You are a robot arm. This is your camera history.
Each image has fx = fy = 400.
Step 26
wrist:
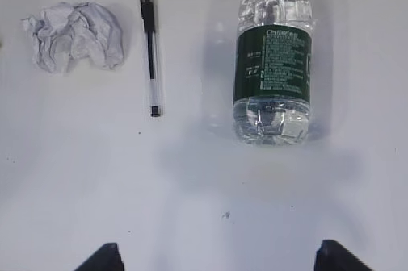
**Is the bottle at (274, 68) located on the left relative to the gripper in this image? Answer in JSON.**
{"estimate": false}

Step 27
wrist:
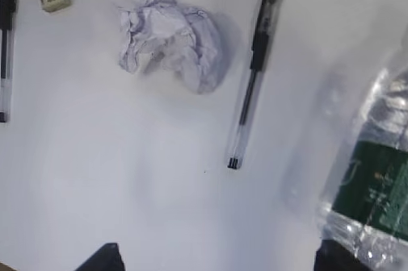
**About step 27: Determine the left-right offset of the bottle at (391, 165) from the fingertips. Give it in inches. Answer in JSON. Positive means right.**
{"right_in": 4.6}

